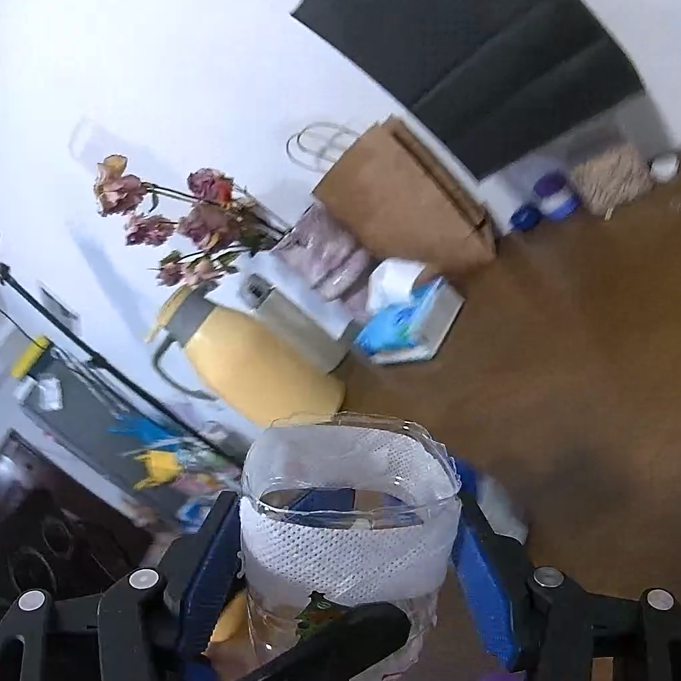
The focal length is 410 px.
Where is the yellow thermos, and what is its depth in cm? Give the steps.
Location: (253, 365)
Endpoints: (219, 398), (273, 330)
Apparent span = sqrt((273 - 219)**2 + (398 - 330)**2) = 87 px
Actual span ~ 13.2 cm
Depth = focal length * actual span / apparent span = 410 * 13.2 / 87 = 62.2 cm
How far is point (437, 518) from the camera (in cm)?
9.6
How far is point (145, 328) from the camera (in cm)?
148.2
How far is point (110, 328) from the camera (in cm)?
166.6
